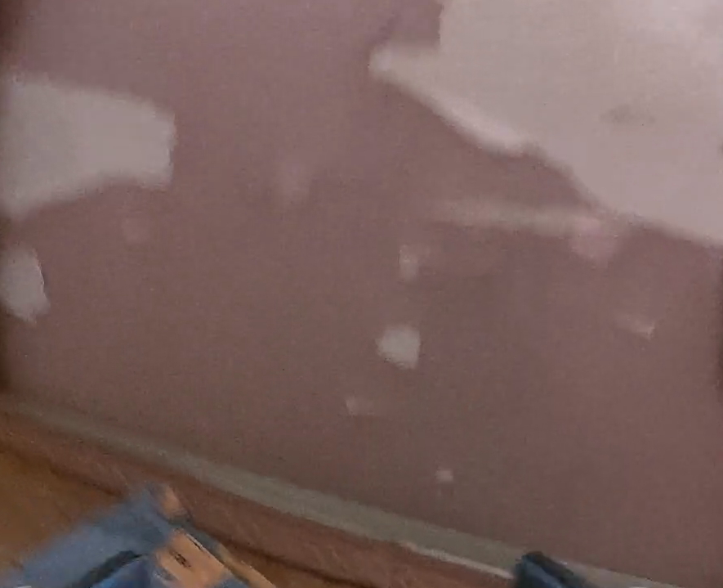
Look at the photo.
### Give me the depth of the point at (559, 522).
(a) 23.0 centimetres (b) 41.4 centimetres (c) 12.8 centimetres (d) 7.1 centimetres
b

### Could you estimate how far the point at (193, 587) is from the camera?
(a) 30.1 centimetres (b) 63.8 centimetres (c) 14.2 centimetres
a

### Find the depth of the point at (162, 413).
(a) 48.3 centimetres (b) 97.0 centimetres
a

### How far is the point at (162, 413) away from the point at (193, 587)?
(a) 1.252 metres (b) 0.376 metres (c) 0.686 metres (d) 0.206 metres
d

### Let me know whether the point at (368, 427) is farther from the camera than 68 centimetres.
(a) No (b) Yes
a

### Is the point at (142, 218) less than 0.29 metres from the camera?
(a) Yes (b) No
b

